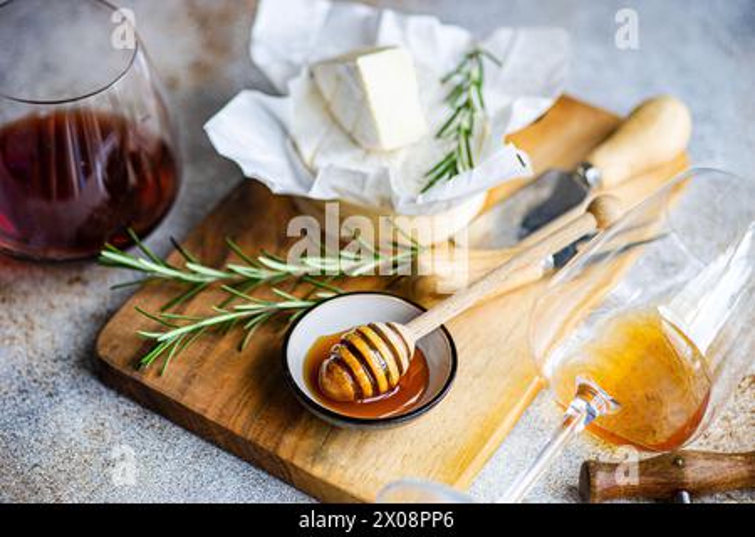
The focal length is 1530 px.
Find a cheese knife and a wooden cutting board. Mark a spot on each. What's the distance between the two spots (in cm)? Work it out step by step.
Cheese knife: at (593, 175), depth ≈ 73.4 cm
Wooden cutting board: at (264, 395), depth ≈ 64.8 cm
Difference across the image ≈ 18.1 cm
Depth difference = 73.4 - 64.8 = 8.6 cm
Straight-line distance = sqrt(difference across the image^2 + depth difference^2) = sqrt(18.1^2 + 8.6^2) = 20.0 cm
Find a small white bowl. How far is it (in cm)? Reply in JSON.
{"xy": [354, 318], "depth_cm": 66.5}
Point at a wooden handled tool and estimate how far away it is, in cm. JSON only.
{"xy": [396, 341], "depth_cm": 62.4}
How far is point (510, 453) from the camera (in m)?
0.645
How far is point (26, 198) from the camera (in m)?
0.672
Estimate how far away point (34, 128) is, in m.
0.668
